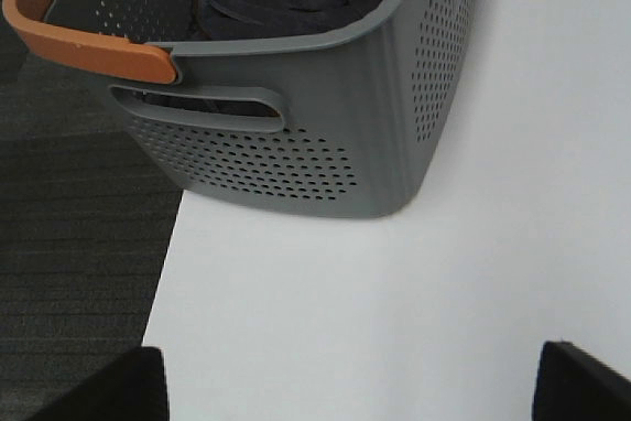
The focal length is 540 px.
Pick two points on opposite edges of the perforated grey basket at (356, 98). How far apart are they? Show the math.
Real span ≈ 25.5 cm
Edges: (109, 108), (448, 108)
Span in pixels = 448 - 109 = 339 px
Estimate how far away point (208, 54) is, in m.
0.280
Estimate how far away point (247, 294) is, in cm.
42.4
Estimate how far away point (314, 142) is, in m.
0.345
